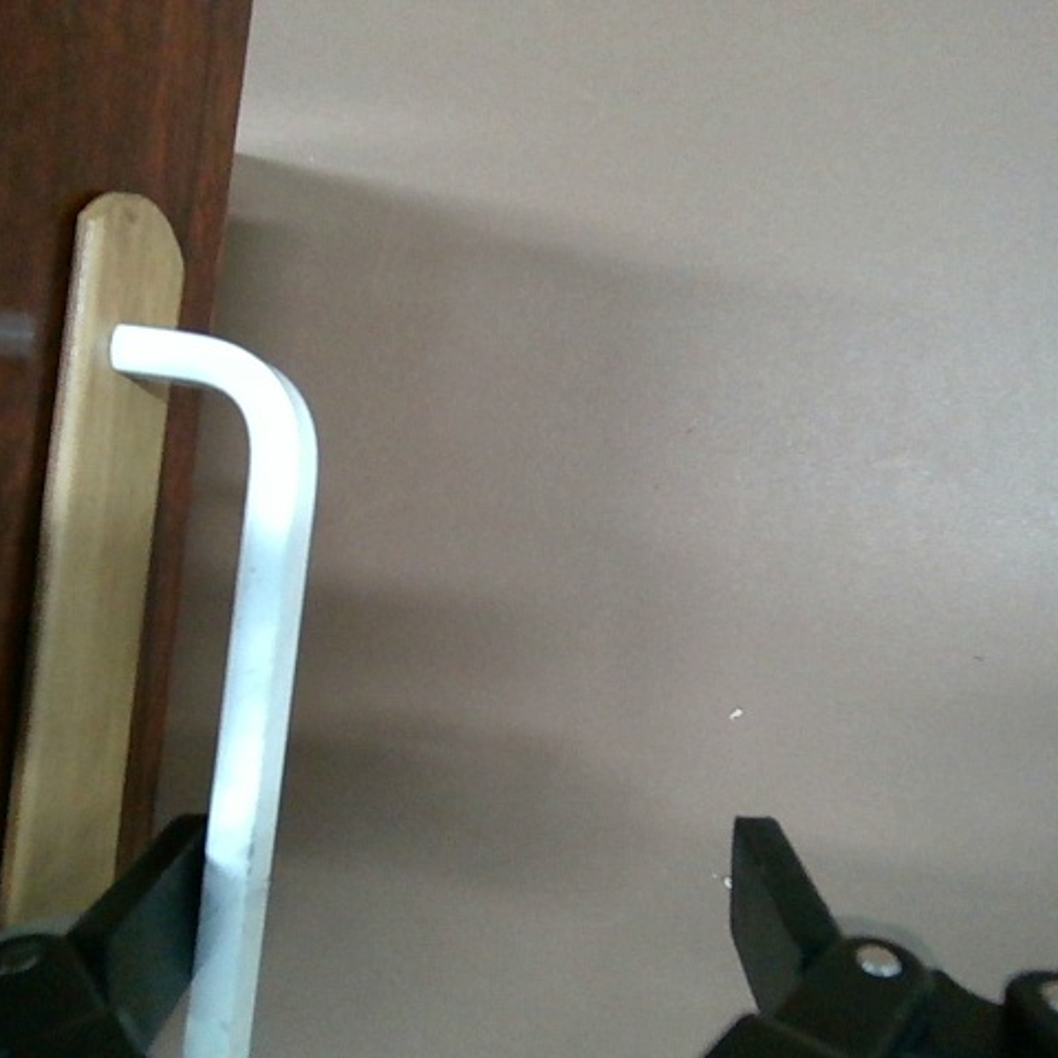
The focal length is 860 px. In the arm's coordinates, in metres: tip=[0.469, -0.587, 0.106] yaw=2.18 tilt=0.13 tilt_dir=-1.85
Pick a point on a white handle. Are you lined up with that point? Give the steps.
White handle: pixel (263, 664)
Going straight down, the gripper lands at: (532, 734)
Gap right in the image ≈ -0.027 m
Gap up in the image ≈ 0.044 m
Image right, in the arm's axes = (cos(yaw), sin(yaw)) = (cos(2.18), sin(2.18)) = (-0.572, 0.820)
Image up, in the arm's axes = (-sin(yaw), cos(yaw)) = (-0.820, -0.572)
Move = gap right * image right + gap up * image up = -0.027 * (-0.572, 0.820) + 0.044 * (-0.820, -0.572) = (-0.021, -0.047) m
New position = tip + move = (0.469, -0.587) + (-0.021, -0.047) = (0.448, -0.634) m
Length of the move = sqrt((-0.021)^2 + (-0.047)^2) = 0.051 m
Lined up (within 0.02 m)? 0.051 >= 0.02, so no
